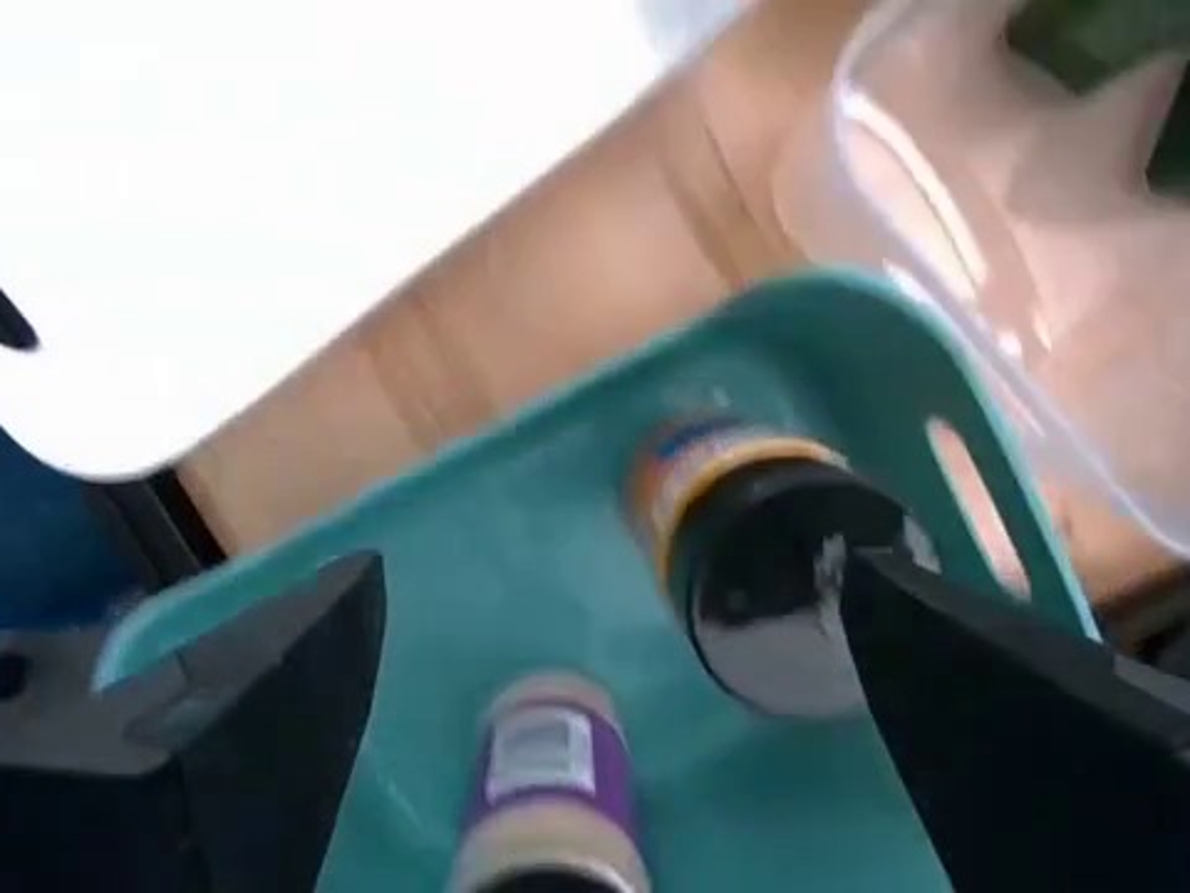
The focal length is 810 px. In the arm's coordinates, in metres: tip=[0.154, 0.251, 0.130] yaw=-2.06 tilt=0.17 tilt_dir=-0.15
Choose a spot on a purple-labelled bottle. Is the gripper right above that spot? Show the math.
Purple-labelled bottle: pixel (556, 775)
Where the gripper would land: (609, 417)
Gap right in the picture ≈ -0.012 m
Gap up in the picture ≈ -0.077 m
Picture right, in the arm's axes = (cos(yaw), sin(yaw)) = (cos(-2.06), sin(-2.06)) = (-0.470, -0.883)
Picture up, in the arm's axes = (-sin(yaw), cos(yaw)) = (0.883, -0.470)
Move = gap right * picture right + gap up * picture up = -0.012 * (-0.470, -0.883) + (-0.077) * (0.883, -0.470) = (-0.062, 0.047) m
New position = tip + move = (0.154, 0.251) + (-0.062, 0.047) = (0.092, 0.298) m
Distance to move = sqrt((-0.062)^2 + 0.047^2) = 0.078 m
Lined up (within 0.02 m)? 0.078 >= 0.02, so no
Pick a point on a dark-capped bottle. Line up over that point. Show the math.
Dark-capped bottle: pixel (769, 569)
Where the gripper would land: (609, 417)
Gap right in the picture ≈ 0.027 m
Gap up in the picture ≈ -0.010 m
Picture right, in the arm's axes = (cos(yaw), sin(yaw)) = (cos(-2.06), sin(-2.06)) = (-0.470, -0.883)
Picture up, in the arm's axes = (-sin(yaw), cos(yaw)) = (0.883, -0.470)
Move = gap right * picture right + gap up * picture up = 0.027 * (-0.470, -0.883) + (-0.010) * (0.883, -0.470) = (-0.022, -0.019) m
New position = tip + move = (0.154, 0.251) + (-0.022, -0.019) = (0.132, 0.232) m
Distance to move = sqrt((-0.022)^2 + (-0.019)^2) = 0.029 m
Lined up to begin with (within 0.02 m)? 0.029 >= 0.02, so no
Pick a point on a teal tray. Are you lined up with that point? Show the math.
Teal tray: pixel (504, 571)
Where the gripper would land: (609, 417)
Gap right in the picture ≈ -0.032 m
Gap up in the picture ≈ -0.049 m
Picture right, in the arm's axes = (cos(yaw), sin(yaw)) = (cos(-2.06), sin(-2.06)) = (-0.470, -0.883)
Picture up, in the arm's axes = (-sin(yaw), cos(yaw)) = (0.883, -0.470)
Move = gap right * picture right + gap up * picture up = -0.032 * (-0.470, -0.883) + (-0.049) * (0.883, -0.470) = (-0.028, 0.051) m
New position = tip + move = (0.154, 0.251) + (-0.028, 0.051) = (0.126, 0.302) m
Distance to move = sqrt((-0.028)^2 + 0.051^2) = 0.058 m
Lined up (within 0.02 m)? 0.058 >= 0.02, so no
